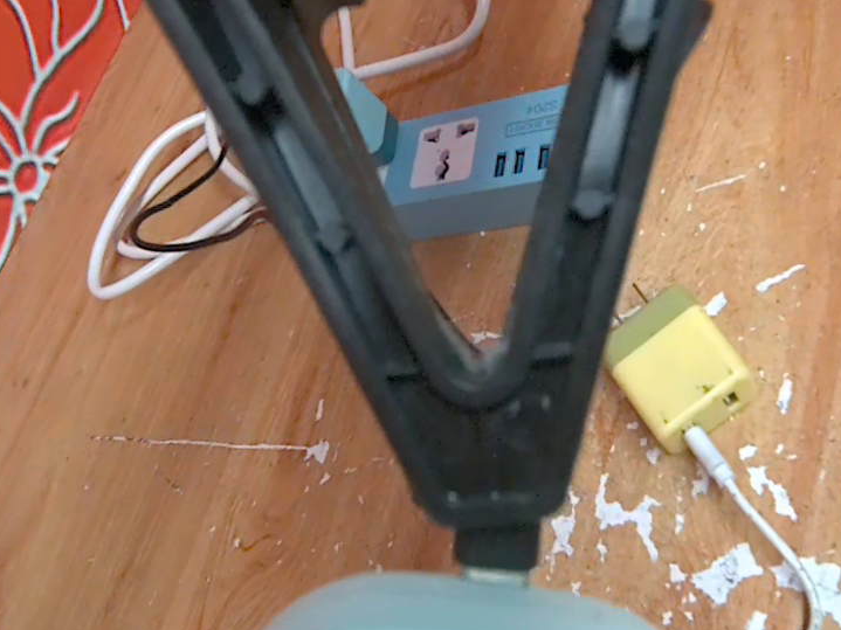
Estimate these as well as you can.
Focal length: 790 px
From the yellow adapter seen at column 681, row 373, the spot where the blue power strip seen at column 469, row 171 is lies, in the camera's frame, 3 inches left, 3 inches up and 3 inches forward.
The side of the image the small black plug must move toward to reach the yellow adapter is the right.
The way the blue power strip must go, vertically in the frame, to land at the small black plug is down.
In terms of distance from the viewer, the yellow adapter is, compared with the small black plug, farther.
